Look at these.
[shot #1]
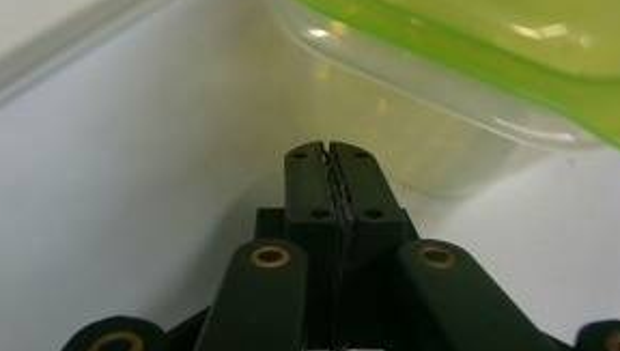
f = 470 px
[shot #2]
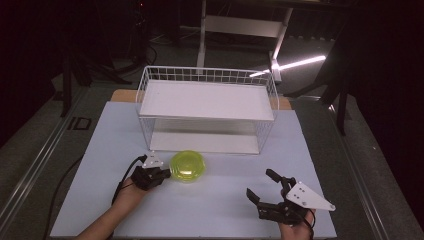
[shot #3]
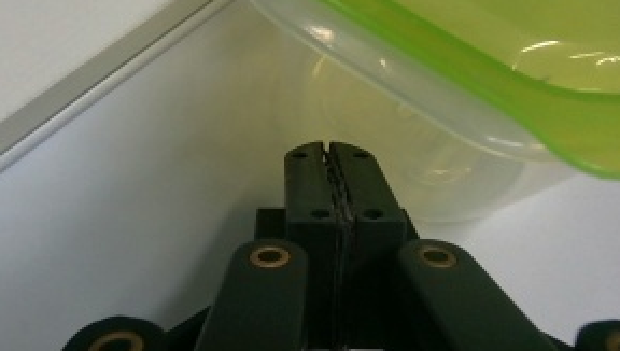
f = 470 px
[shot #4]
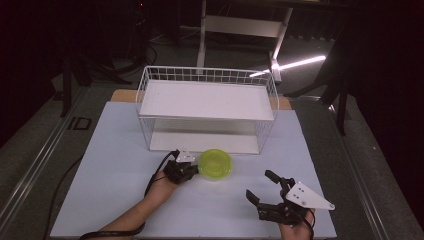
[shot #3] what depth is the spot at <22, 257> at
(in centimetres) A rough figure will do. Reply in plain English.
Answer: The image puts the spot at <22, 257> at a depth of 10 cm.
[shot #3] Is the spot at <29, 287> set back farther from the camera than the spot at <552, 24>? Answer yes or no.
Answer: no
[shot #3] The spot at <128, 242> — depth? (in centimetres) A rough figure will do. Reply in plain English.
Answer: The z-distance from the camera to the spot at <128, 242> is 11 cm.
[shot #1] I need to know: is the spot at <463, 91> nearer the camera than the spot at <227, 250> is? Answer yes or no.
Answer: no
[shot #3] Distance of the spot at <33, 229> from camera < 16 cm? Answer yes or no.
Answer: yes
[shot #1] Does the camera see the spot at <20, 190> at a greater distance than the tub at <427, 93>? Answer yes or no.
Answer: no
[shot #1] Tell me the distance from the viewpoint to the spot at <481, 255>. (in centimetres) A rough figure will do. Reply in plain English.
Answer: Along the camera's viewing axis, the spot at <481, 255> is 12 cm out.
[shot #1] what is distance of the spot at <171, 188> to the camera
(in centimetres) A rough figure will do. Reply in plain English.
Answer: From the lens, the spot at <171, 188> is about 12 cm away.
